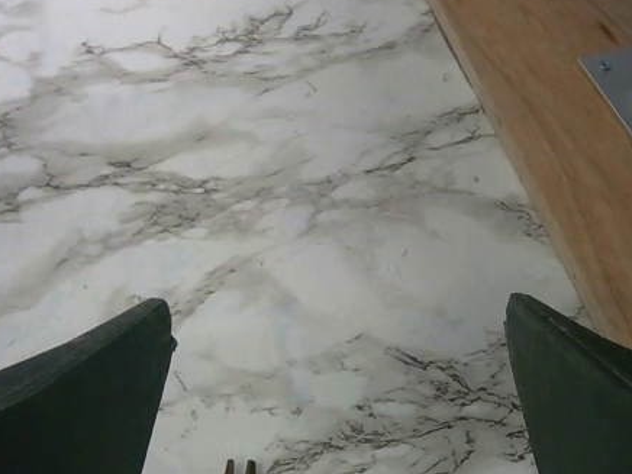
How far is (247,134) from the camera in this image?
0.347 meters

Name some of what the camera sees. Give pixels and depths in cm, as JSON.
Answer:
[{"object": "wooden board", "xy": [573, 118], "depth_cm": 31.5}]

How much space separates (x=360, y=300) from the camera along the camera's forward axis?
279mm

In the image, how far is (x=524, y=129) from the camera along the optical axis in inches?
12.37

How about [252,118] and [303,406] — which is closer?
[303,406]

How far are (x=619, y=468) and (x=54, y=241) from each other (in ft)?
0.990

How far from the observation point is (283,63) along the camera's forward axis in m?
0.380

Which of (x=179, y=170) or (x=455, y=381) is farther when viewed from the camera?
(x=179, y=170)

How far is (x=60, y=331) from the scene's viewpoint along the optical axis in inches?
11.24

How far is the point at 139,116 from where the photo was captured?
36.4cm

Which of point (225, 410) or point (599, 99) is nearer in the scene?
point (225, 410)

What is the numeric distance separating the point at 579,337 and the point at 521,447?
15.0cm

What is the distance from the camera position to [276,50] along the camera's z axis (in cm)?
38.8

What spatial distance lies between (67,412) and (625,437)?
89 mm

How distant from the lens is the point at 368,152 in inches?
13.01

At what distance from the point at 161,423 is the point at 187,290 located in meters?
0.066

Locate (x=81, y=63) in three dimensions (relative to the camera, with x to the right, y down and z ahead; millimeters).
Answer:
(-159, -119, 398)

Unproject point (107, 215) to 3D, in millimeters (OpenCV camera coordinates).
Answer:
(-114, -12, 323)
